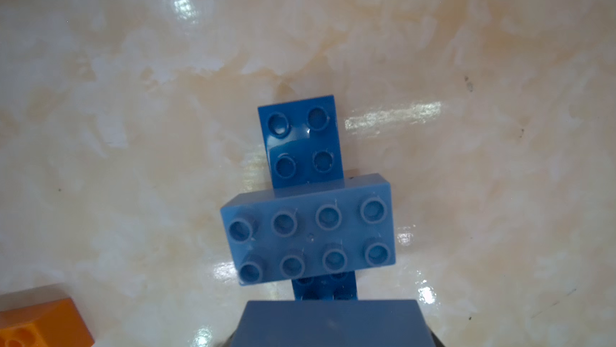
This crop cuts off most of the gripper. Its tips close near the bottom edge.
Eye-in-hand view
planar TCP move to the blue brick at <317, 229>	Left: 0.5 centimetres, then up: 4.0 centimetres
the blue brick at <317, 229> camera depth	9.0 centimetres
